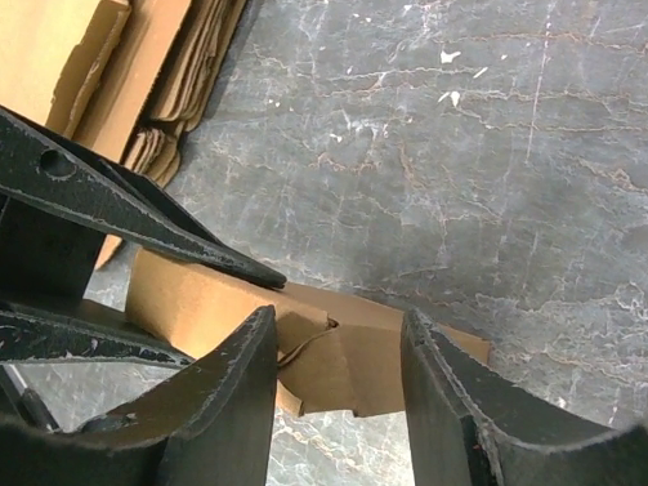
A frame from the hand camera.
Depth-wise, of the spot at (x=312, y=12) and the spot at (x=53, y=173), the nearer is the spot at (x=53, y=173).
Depth-wise, of the spot at (x=318, y=16) and the spot at (x=478, y=263), the nearer is the spot at (x=478, y=263).
Depth-wise, of the spot at (x=353, y=96) and the spot at (x=72, y=343), the nearer is the spot at (x=72, y=343).
